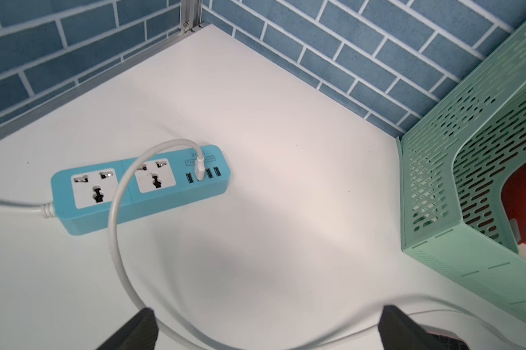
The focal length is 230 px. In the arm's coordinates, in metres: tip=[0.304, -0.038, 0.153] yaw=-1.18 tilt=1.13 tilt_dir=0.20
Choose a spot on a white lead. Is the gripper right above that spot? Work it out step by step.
White lead: pixel (112, 214)
Where the gripper would land: (210, 335)
Gap right in the picture ≈ -0.089 m
Gap up in the picture ≈ 0.064 m
Picture right, in the arm's axes = (cos(yaw), sin(yaw)) = (cos(-1.18), sin(-1.18)) = (0.381, -0.925)
Picture up, in the arm's axes = (-sin(yaw), cos(yaw)) = (0.925, 0.381)
Move = gap right × picture right + gap up × picture up = -0.089 × (0.381, -0.925) + 0.064 × (0.925, 0.381) = (0.025, 0.107) m
Goal = tip + move = (0.304, -0.038) + (0.025, 0.107) = (0.329, 0.069) m
Distance to move = √(0.025² + 0.107²) = 0.110 m
Lined up (within 0.02 m)? 0.110 ≥ 0.02, so no
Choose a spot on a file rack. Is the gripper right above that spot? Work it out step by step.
File rack: pixel (447, 254)
Where the gripper would land: (210, 335)
Gap right in the picture ≈ 0.283 m
Gap up in the picture ≈ 0.083 m
Picture right, in the arm's axes = (cos(yaw), sin(yaw)) = (cos(-1.18), sin(-1.18)) = (0.381, -0.925)
Picture up, in the arm's axes = (-sin(yaw), cos(yaw)) = (0.925, 0.381)
Move = gap right × picture right + gap up × picture up = 0.283 × (0.381, -0.925) + 0.083 × (0.925, 0.381) = (0.185, -0.230) m
Goal = tip + move = (0.304, -0.038) + (0.185, -0.230) = (0.489, -0.268) m
Distance to move = √(0.185² + (-0.230)²) = 0.295 m
Lined up (within 0.02 m)? 0.295 ≥ 0.02, so no
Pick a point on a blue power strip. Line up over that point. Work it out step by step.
Blue power strip: pixel (173, 204)
Where the gripper would land: (210, 335)
Gap right in the picture ≈ -0.054 m
Gap up in the picture ≈ 0.105 m
Picture right, in the arm's axes = (cos(yaw), sin(yaw)) = (cos(-1.18), sin(-1.18)) = (0.381, -0.925)
Picture up, in the arm's axes = (-sin(yaw), cos(yaw)) = (0.925, 0.381)
Move = gap right × picture right + gap up × picture up = -0.054 × (0.381, -0.925) + 0.105 × (0.925, 0.381) = (0.077, 0.090) m
Goal = tip + move = (0.304, -0.038) + (0.077, 0.090) = (0.381, 0.052) m
Distance to move = √(0.077² + 0.090²) = 0.118 m
Already lined up (within 0.02 m)? 0.118 ≥ 0.02, so no
